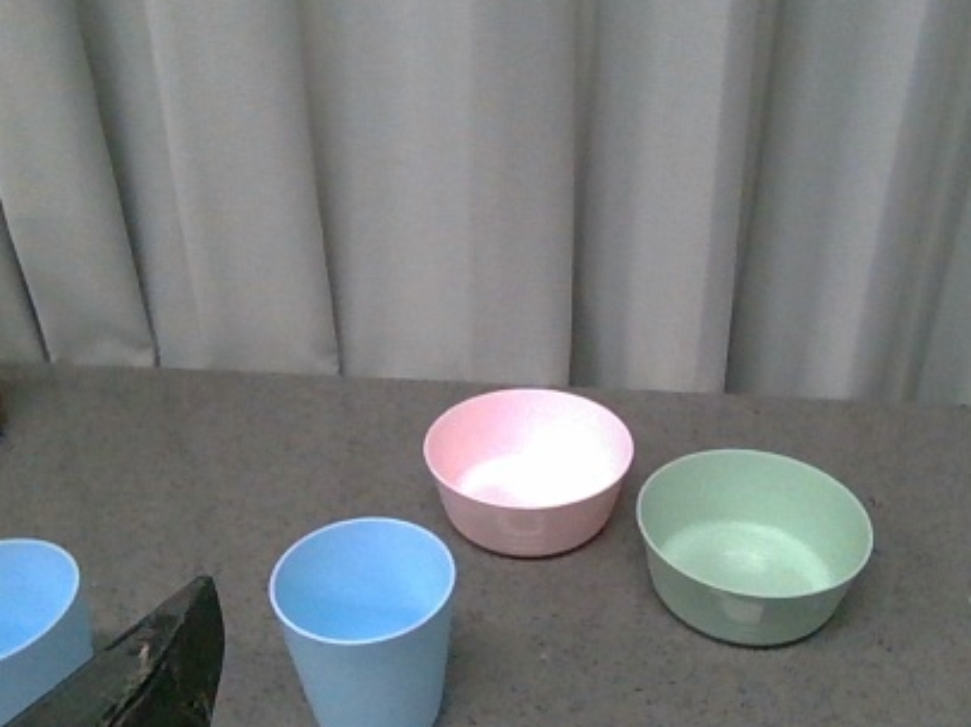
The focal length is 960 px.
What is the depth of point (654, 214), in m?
0.642
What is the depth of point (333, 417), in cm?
65.8
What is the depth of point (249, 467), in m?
0.608
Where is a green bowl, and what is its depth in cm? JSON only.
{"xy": [761, 539], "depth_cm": 53.7}
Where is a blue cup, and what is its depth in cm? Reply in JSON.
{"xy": [362, 591], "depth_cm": 43.3}
